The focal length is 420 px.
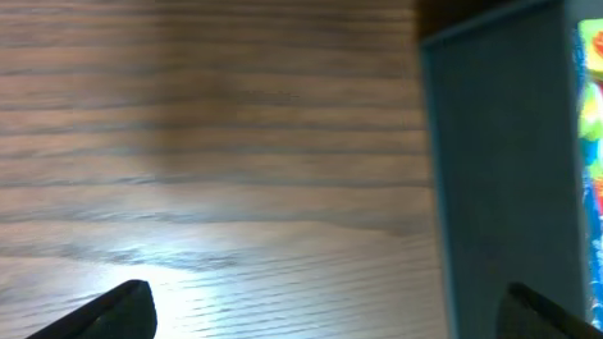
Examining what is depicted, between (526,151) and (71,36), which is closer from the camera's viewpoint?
(526,151)

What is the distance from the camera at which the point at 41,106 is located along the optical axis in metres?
0.16

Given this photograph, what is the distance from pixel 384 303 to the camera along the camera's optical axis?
0.622 feet

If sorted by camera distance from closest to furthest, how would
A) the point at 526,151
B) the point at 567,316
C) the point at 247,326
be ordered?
the point at 567,316 → the point at 526,151 → the point at 247,326

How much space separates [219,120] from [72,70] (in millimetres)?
56

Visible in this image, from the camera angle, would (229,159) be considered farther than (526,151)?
Yes

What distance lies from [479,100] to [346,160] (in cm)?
5.9

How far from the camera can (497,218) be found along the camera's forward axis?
0.475 ft

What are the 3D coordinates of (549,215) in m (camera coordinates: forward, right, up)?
(0.119, 0.073, -0.014)

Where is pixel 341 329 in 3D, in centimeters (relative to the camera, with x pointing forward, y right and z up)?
(18.7, 1.8, -7.2)

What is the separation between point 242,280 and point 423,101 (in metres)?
0.11

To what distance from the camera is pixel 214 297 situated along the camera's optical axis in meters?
0.18

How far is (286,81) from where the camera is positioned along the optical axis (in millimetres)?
169

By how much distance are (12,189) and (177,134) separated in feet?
0.21

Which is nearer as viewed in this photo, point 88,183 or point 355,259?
point 88,183

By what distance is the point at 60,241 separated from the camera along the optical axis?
164mm

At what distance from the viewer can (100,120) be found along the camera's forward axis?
0.525 feet

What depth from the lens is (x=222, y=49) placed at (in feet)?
0.54

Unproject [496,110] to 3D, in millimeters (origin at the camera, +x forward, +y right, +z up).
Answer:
(134, 65, 20)

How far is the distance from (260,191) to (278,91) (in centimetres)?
4.2

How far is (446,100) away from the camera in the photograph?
16.5 cm

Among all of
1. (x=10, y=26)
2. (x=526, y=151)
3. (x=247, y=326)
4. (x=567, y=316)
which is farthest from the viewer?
(x=247, y=326)

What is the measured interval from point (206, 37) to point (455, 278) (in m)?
0.15
